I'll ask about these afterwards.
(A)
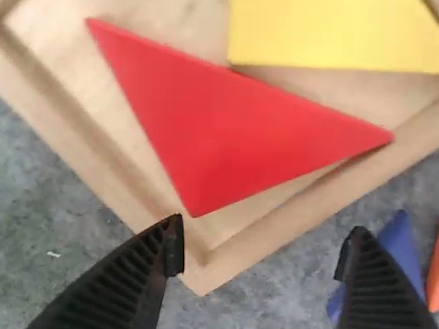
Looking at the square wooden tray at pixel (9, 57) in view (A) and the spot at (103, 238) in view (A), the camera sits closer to the square wooden tray at pixel (9, 57) in view (A).
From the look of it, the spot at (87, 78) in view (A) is 12.0 cm from the camera.
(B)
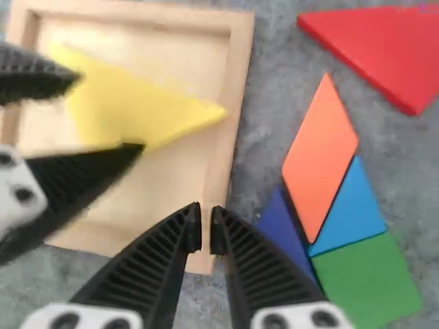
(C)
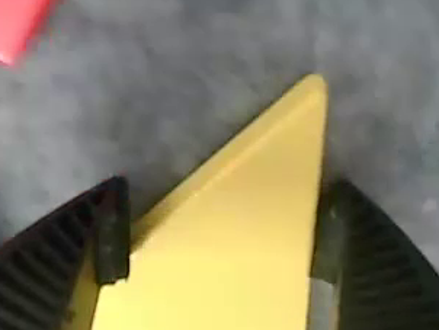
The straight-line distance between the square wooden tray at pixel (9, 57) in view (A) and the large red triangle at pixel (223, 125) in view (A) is 6.6 cm.
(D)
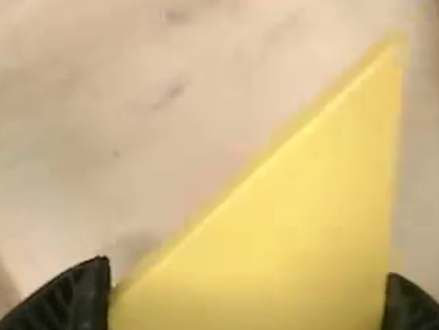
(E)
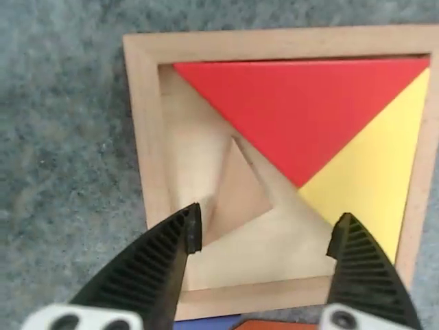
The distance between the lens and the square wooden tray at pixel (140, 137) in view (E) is 11.3 cm.
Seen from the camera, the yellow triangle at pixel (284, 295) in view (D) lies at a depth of 11.2 cm.
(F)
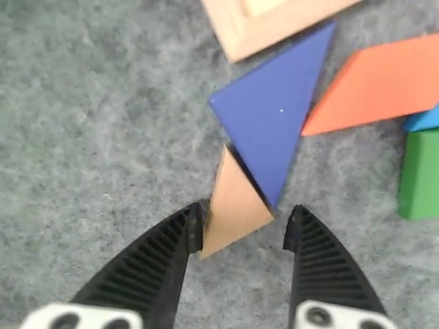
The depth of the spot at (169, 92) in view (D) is 12.4 cm.
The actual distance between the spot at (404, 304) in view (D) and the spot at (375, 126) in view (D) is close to 3.1 cm.
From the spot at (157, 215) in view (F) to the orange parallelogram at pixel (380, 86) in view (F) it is 9.4 cm.
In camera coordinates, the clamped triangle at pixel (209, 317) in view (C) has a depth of 12.5 cm.
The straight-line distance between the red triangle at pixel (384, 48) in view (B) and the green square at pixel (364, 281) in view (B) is 10.0 cm.
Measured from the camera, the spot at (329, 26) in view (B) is 13.9 cm away.
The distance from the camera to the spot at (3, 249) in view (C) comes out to 9.9 cm.
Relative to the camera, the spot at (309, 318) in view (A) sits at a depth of 15.2 cm.
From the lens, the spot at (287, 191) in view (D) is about 10.8 cm away.
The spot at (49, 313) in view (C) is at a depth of 9.2 cm.
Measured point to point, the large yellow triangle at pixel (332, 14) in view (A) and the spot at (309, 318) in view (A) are 11.2 cm apart.
